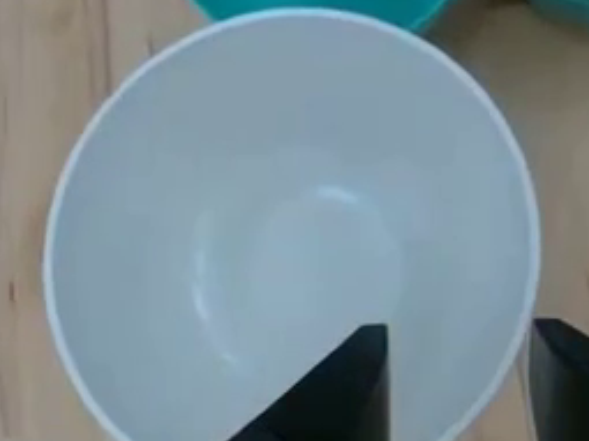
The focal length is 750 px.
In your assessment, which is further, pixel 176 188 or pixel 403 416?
pixel 176 188

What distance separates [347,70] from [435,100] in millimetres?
33

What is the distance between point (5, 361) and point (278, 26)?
0.269 m

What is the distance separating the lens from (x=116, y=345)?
25.4cm

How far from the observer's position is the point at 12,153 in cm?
44.6

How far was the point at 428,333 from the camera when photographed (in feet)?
0.912

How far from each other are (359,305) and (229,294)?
0.168 ft

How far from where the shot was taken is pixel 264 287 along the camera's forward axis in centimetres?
30.3

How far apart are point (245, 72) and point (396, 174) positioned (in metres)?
0.067

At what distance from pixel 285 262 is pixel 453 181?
0.080m

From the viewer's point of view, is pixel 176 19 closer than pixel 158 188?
No

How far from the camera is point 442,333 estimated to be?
27.2 cm

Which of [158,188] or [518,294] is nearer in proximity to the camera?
[518,294]

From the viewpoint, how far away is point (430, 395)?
0.256 meters

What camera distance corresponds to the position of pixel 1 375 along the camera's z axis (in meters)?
0.421

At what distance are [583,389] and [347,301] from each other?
0.220 metres

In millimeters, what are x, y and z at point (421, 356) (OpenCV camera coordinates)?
(48, 51, 276)

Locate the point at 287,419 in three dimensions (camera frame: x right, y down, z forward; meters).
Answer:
(0.000, 0.020, 0.074)

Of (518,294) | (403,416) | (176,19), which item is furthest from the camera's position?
(176,19)

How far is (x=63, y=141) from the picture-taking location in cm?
44.3

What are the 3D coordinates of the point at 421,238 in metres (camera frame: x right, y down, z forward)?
(0.049, 0.007, 0.283)

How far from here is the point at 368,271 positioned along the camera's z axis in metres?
0.297

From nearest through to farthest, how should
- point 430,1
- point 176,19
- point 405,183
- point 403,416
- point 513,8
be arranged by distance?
point 403,416 → point 405,183 → point 430,1 → point 513,8 → point 176,19
